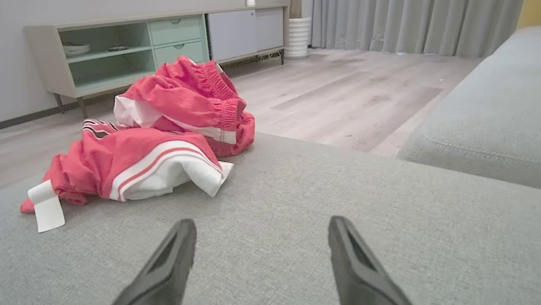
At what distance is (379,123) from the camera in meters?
1.69

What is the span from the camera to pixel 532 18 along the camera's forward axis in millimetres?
2374

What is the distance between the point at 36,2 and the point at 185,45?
0.89m

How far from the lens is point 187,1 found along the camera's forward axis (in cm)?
277.1

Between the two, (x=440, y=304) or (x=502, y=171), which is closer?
(x=440, y=304)

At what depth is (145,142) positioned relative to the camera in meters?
0.32

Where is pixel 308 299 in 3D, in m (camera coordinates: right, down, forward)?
(0.025, 0.096, 0.205)

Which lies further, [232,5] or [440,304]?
[232,5]

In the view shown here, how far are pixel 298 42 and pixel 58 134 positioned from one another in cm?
255.2

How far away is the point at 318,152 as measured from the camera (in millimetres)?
454

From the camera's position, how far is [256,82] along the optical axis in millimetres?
2674

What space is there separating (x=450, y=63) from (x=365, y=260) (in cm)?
351.5

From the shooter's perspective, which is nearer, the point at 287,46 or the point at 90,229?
the point at 90,229

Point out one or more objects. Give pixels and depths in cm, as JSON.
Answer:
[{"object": "garment", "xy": [149, 142], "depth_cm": 31.8}]

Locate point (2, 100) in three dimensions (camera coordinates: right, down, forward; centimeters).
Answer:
(-157.1, -30.7, 188.2)

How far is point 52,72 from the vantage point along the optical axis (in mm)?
1884

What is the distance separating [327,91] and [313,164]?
6.487 feet

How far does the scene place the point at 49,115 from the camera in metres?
2.09
